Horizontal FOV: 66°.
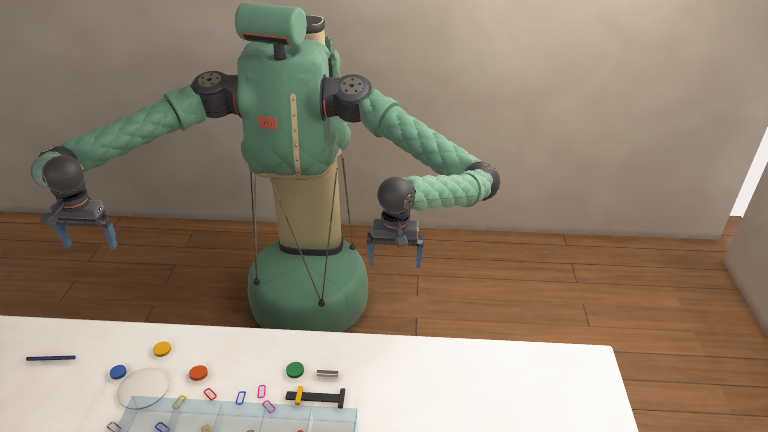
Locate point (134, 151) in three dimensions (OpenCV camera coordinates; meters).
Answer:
(-1.265, -0.327, 2.999)

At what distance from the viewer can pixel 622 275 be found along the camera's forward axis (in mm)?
2858

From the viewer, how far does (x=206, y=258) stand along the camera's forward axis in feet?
9.73

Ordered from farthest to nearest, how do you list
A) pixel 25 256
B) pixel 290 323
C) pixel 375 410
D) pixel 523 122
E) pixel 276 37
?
pixel 25 256 > pixel 523 122 > pixel 290 323 > pixel 276 37 > pixel 375 410

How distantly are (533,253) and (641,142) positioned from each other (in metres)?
0.73

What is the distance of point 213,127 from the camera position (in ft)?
9.46

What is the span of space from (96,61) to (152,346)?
5.680 feet

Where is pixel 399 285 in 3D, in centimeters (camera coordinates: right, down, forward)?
(7.4, 33.0, 280.5)

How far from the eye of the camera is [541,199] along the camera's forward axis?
300.5 centimetres

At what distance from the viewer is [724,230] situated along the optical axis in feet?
10.30

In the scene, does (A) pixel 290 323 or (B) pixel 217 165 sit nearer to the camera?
(A) pixel 290 323

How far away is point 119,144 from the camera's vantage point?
1.86 metres

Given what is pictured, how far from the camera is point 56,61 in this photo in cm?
273.4

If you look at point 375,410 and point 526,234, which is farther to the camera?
point 526,234

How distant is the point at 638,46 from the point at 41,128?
284.1 cm

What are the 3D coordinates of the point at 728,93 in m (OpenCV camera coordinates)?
(1.519, -0.540, 2.607)

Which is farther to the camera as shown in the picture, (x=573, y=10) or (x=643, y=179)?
(x=643, y=179)

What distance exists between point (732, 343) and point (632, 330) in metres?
0.41

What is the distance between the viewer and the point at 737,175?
2847 mm

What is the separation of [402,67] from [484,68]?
36.3cm

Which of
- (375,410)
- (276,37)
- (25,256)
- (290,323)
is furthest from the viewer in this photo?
(25,256)

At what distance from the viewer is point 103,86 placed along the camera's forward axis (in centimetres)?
279.3

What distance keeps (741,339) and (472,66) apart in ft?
5.41
